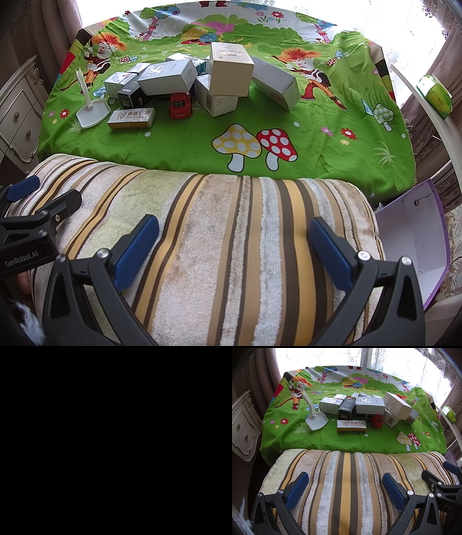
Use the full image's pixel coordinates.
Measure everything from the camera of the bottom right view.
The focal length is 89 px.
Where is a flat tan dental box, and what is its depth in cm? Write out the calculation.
Position in the image: (351, 425)
Edges: (337, 425), (366, 426)
Size in pixels = √((366 - 337)² + (426 - 425)²) = 29 px
True size ≈ 7.8 cm
Distance = focal length · true size / size in pixels = 89 · 7.8 / 29 = 23.9 cm
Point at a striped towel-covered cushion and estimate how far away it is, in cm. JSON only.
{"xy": [347, 477], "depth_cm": 11.3}
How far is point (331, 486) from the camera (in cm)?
10.2
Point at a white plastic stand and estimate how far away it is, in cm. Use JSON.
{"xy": [316, 420], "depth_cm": 23.2}
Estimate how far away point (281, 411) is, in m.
0.245
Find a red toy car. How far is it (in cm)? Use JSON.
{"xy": [376, 420], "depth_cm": 23.7}
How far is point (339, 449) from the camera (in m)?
0.202
